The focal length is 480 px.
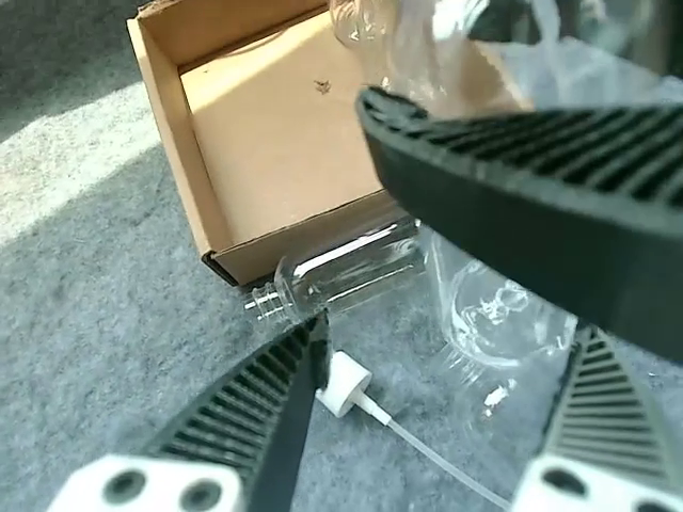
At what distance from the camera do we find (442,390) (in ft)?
0.68

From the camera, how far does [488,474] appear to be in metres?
0.19

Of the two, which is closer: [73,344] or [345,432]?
[345,432]

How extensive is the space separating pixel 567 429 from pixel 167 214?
8.84 inches

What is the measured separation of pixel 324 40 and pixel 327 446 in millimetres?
220

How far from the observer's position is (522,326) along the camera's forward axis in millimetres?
204

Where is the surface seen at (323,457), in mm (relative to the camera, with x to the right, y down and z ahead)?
(-7, 86, 204)

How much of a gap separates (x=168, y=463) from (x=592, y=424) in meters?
0.07

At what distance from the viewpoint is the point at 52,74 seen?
0.31 m

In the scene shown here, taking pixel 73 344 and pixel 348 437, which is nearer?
pixel 348 437

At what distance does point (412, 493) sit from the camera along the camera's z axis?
7.66 inches

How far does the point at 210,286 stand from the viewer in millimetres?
239

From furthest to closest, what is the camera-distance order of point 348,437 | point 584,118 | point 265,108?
1. point 265,108
2. point 348,437
3. point 584,118

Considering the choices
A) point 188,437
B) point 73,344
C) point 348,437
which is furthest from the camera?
point 73,344

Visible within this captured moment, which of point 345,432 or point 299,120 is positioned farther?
point 299,120

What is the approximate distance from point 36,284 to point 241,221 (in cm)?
11.4

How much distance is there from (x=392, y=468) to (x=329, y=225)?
0.10 m

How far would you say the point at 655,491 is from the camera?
0.07 meters

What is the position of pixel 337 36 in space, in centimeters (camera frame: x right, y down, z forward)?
(-0.2, -12.6, 27.9)

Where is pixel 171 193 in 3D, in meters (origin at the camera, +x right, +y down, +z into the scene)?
(-0.092, -0.033, 0.263)

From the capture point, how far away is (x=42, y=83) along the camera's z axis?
0.31 metres

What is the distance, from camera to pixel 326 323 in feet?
0.44
